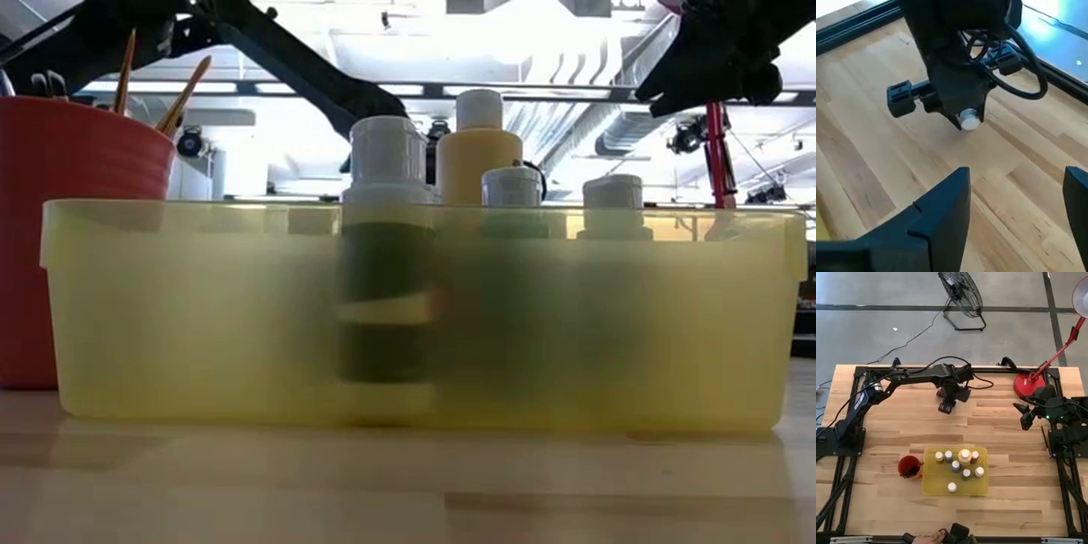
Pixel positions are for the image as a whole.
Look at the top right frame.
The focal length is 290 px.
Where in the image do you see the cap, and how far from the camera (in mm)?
(969, 120), 389 mm

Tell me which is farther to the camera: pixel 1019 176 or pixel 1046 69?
pixel 1046 69

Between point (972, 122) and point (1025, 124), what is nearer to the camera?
point (972, 122)

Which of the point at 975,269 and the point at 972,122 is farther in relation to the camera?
the point at 972,122

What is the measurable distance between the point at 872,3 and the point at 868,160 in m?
0.54

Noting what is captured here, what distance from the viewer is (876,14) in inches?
29.43

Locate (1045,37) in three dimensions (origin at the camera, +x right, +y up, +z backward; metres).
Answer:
(0.690, 0.730, -2.005)

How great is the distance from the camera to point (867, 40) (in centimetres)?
68.3

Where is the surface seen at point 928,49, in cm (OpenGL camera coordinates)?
(-2.6, 9.8, -32.7)

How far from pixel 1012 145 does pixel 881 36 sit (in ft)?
1.46

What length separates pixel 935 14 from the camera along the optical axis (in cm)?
30.3

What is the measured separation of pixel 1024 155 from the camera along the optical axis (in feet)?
1.30

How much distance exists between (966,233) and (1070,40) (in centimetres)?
214.2

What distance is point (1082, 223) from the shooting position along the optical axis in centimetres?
8.3

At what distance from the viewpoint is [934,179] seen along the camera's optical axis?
15.92 inches

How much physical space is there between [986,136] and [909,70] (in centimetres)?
23.6

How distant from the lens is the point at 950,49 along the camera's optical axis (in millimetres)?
325

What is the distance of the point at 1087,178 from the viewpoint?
85 millimetres
